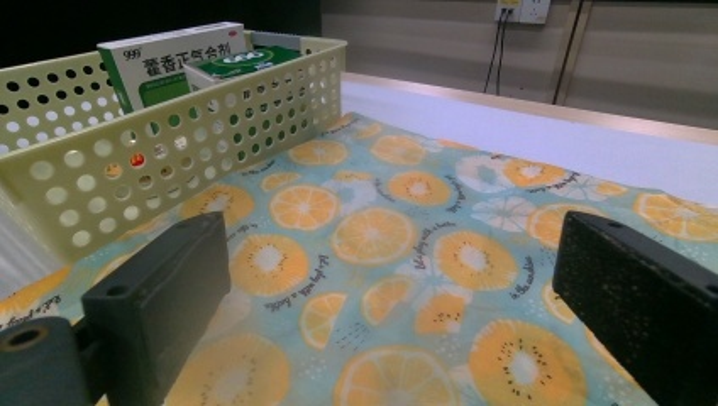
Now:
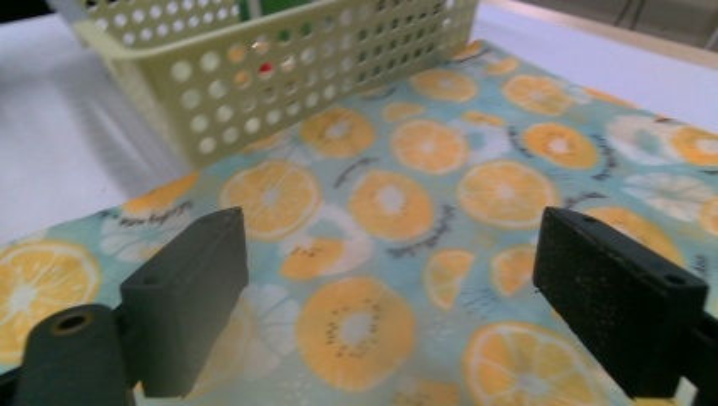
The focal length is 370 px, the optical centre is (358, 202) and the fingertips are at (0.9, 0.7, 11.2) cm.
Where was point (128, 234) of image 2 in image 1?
out of view
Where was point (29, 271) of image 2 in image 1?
out of view
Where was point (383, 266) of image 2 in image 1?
[260, 321]
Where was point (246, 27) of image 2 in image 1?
[109, 125]
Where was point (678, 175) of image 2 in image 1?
[509, 197]
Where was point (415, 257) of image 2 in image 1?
[292, 307]
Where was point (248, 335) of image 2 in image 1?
out of view
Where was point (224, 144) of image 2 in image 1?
[101, 235]
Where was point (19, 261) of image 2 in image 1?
out of view
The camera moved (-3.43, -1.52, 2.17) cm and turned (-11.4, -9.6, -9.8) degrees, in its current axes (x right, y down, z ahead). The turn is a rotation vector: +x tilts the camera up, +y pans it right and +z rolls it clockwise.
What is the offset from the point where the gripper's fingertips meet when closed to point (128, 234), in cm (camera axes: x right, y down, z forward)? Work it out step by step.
Match in image 1: out of view, so can't triangulate
Depth by eye: about 17.4 cm
Right of the camera = (x - centre x) * depth / focal length = (128 - 358) * 17.4 / 370 = -10.8 cm
Down from the camera = (y - centre y) * depth / focal length = (234 - 202) * 17.4 / 370 = 1.5 cm
Offset = (right, down, depth) - fingertips = (-10.8, 1.5, 17.4) - (0.9, 0.7, 11.2) = (-11.7, 0.8, 6.2) cm
Between the fingers? no
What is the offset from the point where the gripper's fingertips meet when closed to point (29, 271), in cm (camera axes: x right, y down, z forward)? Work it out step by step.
Match in image 1: out of view, so can't triangulate
Depth by eye: about 15.2 cm
Right of the camera: about -13.7 cm
Down from the camera: about 2.9 cm
Offset = (right, down, depth) - fingertips = (-13.7, 2.9, 15.2) - (0.9, 0.7, 11.2) = (-14.6, 2.2, 4.0) cm
Between the fingers? no
